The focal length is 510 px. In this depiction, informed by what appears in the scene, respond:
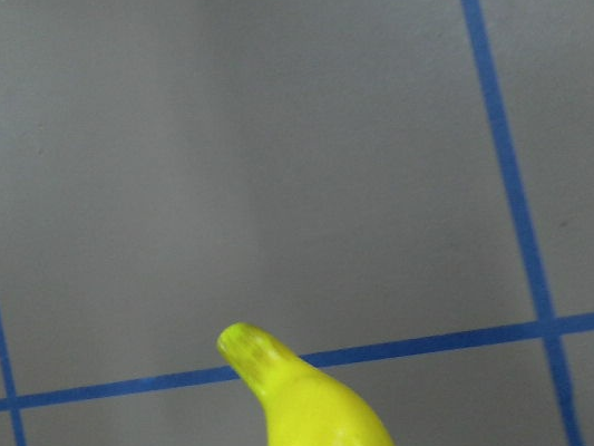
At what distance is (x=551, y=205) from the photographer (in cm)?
27.6

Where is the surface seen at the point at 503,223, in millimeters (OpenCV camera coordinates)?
(114, 0, 284)

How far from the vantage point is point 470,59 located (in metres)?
0.29

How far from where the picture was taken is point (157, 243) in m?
0.36

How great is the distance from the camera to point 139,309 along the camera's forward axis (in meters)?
0.36

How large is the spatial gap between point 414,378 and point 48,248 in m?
0.28

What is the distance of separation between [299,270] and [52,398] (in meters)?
0.23

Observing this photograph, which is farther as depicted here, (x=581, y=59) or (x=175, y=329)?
(x=175, y=329)

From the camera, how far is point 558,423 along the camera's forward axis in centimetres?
27.3

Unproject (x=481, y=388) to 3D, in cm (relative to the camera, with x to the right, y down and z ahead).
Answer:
(10.4, 9.3, 28.7)

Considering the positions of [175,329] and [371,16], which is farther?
[175,329]

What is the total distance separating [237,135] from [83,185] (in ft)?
0.43

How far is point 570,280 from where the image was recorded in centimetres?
27.2

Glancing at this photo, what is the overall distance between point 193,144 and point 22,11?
7.37 inches

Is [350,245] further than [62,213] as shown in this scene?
No

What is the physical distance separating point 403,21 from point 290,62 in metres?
0.07

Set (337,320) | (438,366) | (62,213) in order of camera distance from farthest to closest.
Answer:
(62,213)
(337,320)
(438,366)

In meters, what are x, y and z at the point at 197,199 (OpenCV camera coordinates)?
(-0.067, -0.016, 0.349)

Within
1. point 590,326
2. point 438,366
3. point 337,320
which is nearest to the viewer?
point 590,326

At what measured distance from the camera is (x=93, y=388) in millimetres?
378

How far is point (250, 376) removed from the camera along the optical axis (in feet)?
0.56

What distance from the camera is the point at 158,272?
1.180 feet

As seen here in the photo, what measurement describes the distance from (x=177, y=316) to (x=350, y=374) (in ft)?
0.41
